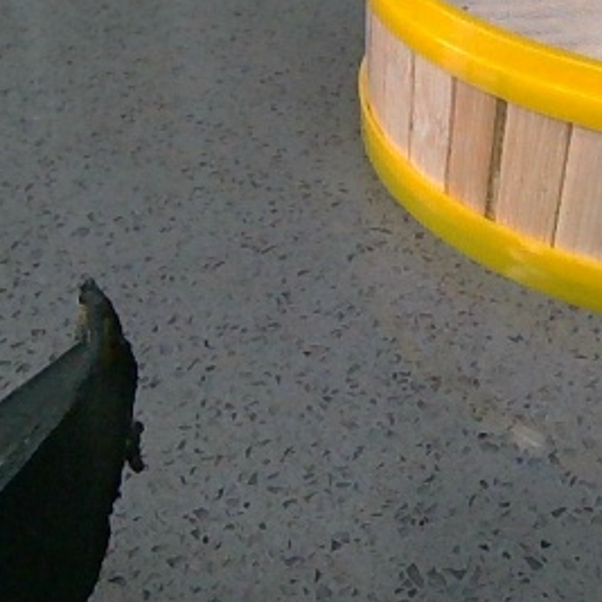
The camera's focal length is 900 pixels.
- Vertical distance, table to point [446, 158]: 26 mm
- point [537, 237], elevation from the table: 16 mm
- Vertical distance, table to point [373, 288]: 0 mm
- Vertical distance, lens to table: 150 mm
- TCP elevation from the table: 79 mm
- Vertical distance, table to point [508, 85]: 56 mm
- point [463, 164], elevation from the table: 28 mm
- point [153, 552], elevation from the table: 0 mm
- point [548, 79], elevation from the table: 60 mm
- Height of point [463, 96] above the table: 47 mm
